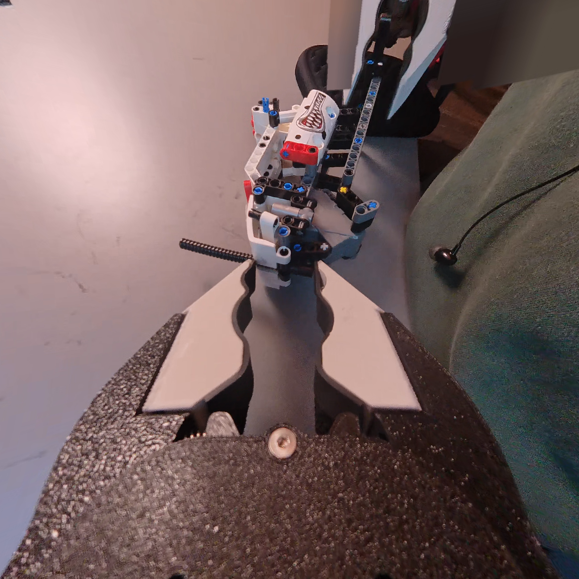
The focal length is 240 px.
* **pixel 527,241 z-depth (inches):** 5.7
* **real distance pixel 84,387 to pixel 382,160 (inches):** 13.0
* **nearer to lens (pixel 84,387 / pixel 242,105):** pixel 84,387
* **real distance pixel 242,105 to pixel 544,350 (inches):** 12.2
* **closest to lens, pixel 544,350 or pixel 403,444:** pixel 403,444
